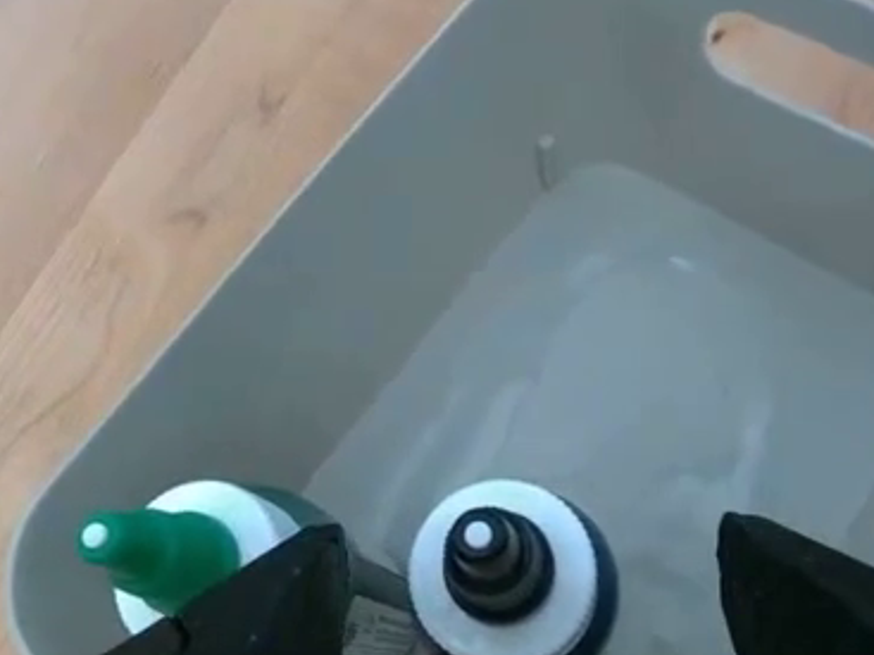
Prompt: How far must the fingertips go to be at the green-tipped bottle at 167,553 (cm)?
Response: 4.8

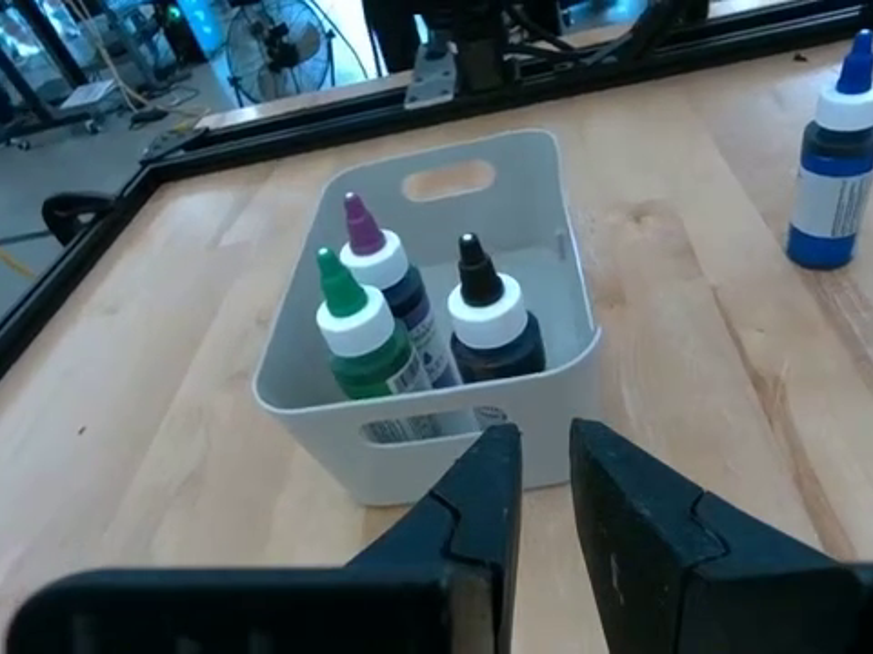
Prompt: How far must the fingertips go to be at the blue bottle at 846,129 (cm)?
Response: 25.1

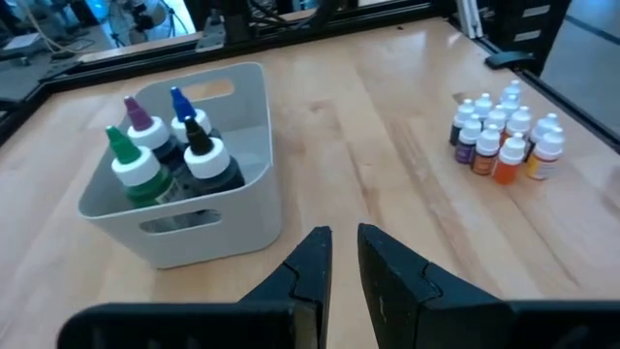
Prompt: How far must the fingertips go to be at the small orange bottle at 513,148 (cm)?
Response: 21.3

